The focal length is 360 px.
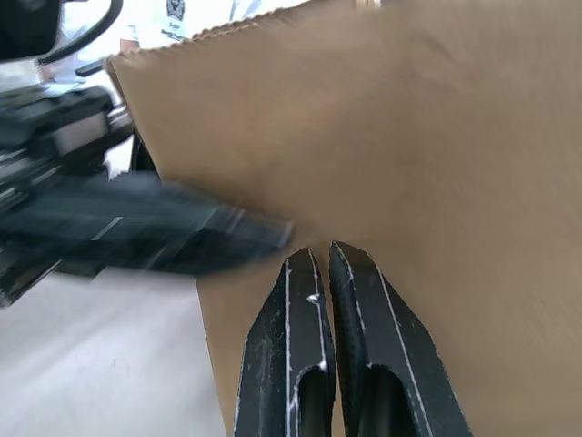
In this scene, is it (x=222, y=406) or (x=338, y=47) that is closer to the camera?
(x=338, y=47)

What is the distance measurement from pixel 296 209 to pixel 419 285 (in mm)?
39

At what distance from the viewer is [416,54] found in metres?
0.079

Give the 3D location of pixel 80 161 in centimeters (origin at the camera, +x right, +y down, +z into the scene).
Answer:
(-6.2, -1.7, 10.8)

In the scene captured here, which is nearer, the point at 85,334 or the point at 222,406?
the point at 222,406

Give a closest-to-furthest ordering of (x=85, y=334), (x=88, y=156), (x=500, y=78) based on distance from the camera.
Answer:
1. (x=500, y=78)
2. (x=88, y=156)
3. (x=85, y=334)

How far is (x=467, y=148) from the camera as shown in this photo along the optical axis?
0.087m

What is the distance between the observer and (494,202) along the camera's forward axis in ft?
0.292

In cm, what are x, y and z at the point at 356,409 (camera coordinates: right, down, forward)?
(1.2, 3.3, 6.2)

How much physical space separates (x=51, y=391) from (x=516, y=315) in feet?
0.701

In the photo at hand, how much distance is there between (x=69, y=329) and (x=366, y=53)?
22.2 centimetres

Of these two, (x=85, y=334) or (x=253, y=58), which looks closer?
(x=253, y=58)

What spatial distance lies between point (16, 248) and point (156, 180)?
0.039 m

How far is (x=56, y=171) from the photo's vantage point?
0.103m

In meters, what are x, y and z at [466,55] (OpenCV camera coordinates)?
(0.040, -0.036, 0.078)

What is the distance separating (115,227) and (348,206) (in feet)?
0.201

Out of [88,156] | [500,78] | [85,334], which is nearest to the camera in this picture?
[500,78]

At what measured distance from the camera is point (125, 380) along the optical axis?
18.2cm

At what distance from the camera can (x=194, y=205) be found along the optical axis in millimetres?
93

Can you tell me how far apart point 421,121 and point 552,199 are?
0.124 ft

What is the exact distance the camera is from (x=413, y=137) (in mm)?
86

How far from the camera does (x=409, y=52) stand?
0.079 meters

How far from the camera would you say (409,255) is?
0.095 m
